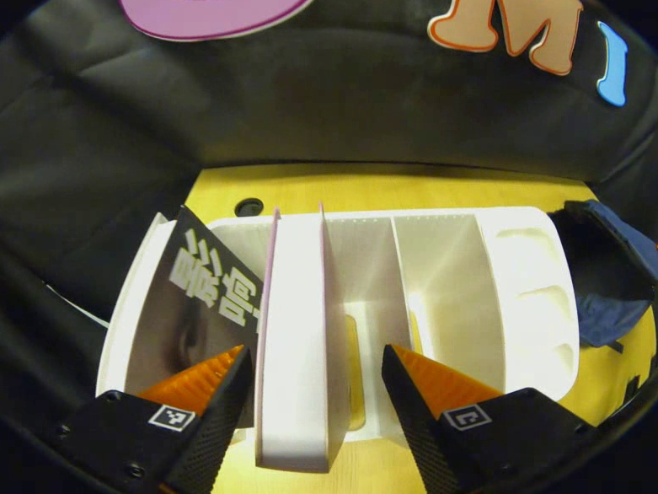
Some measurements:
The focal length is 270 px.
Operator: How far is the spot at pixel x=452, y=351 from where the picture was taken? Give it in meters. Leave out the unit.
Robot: 0.278
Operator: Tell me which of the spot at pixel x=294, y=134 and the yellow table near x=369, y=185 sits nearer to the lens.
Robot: spot at pixel x=294, y=134
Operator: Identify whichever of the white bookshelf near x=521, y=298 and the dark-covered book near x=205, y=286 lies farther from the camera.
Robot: white bookshelf
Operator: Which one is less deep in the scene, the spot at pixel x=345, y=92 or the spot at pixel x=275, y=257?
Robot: spot at pixel x=275, y=257
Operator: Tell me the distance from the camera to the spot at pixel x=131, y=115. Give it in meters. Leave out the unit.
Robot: 0.308
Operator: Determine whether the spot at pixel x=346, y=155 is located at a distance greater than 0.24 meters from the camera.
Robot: Yes.
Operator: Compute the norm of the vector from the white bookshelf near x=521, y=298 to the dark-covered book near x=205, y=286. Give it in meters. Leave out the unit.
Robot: 0.253
